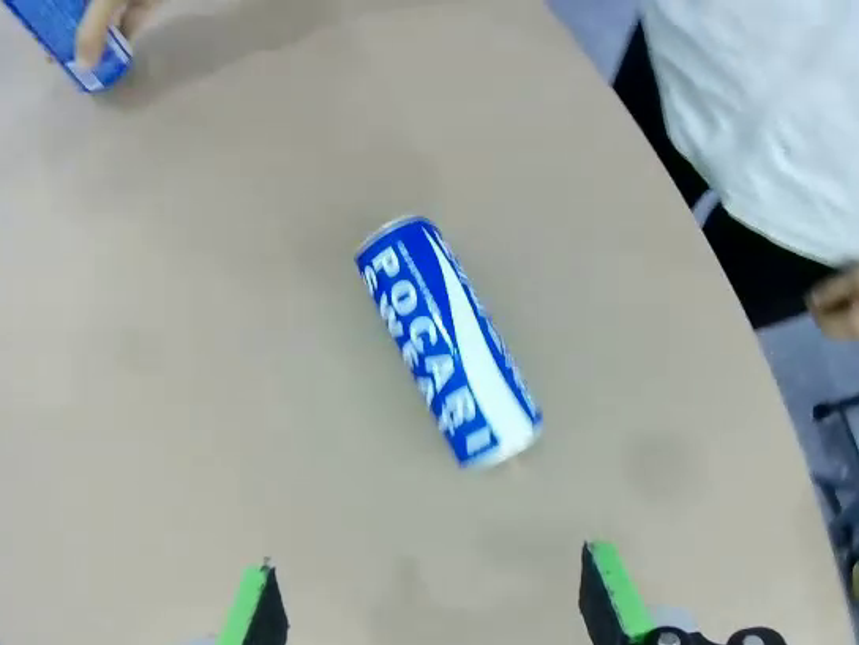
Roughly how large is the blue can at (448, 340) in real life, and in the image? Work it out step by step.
Real size ~ 13.5 cm
Endpoints: (388, 224), (508, 457)
Size in the image = sqrt((508 - 388)**2 + (457 - 224)**2) = 262 px
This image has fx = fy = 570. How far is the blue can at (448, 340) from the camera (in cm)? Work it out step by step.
Distance from the camera = focal length * real size / size in the image = 570 * 13.5 / 262 = 29.4 cm
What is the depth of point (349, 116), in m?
0.35
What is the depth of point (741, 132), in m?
0.34
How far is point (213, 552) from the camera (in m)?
0.32
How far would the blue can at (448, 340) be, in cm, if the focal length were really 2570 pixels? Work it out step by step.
Distance from the camera = focal length * real size / size in the image = 2570 * 13.5 / 262 = 132.4 cm
